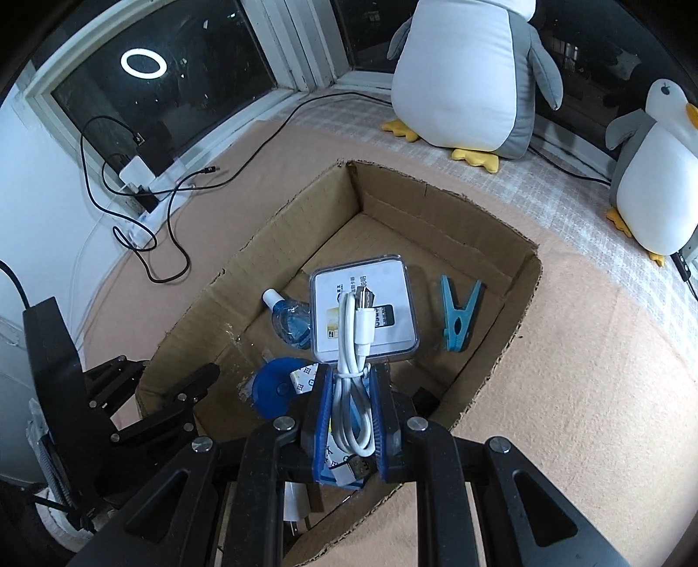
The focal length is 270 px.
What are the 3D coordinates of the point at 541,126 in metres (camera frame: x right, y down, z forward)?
(0.267, -0.245, 0.243)

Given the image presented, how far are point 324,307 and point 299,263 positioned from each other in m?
0.06

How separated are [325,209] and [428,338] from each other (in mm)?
131

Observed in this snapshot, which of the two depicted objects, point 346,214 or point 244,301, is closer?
point 244,301

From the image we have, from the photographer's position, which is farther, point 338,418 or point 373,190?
point 373,190

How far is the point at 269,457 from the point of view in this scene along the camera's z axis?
0.205ft

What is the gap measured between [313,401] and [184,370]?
160 mm

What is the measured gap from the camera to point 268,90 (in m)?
0.42

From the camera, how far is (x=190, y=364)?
0.627 feet

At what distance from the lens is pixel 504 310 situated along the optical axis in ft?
0.54

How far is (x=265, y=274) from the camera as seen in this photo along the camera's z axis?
8.14 inches

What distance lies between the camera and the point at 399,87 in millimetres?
240

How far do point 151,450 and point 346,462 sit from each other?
0.12 m

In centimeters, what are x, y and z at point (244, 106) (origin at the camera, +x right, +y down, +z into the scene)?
(-21.3, -39.4, 40.5)

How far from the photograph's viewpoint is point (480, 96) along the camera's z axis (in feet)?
0.61

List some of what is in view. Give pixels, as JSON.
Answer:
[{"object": "looped white cable", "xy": [354, 375]}, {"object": "box", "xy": [502, 305]}]

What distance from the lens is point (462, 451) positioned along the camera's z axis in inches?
2.72

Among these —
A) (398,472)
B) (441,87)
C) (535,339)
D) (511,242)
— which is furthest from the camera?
(441,87)
